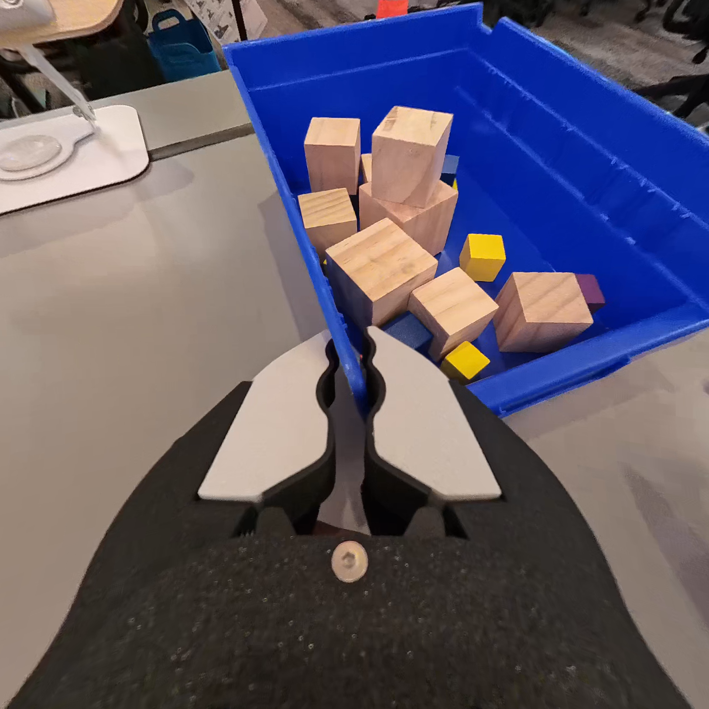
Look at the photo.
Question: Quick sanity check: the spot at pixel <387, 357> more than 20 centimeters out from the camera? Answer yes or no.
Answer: No.

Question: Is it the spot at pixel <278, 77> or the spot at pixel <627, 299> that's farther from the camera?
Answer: spot at pixel <278, 77>

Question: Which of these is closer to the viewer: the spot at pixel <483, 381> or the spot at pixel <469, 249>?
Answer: spot at pixel <483, 381>

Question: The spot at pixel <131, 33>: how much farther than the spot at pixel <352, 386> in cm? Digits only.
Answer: 91.8

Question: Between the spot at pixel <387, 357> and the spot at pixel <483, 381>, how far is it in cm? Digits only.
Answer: 6.4

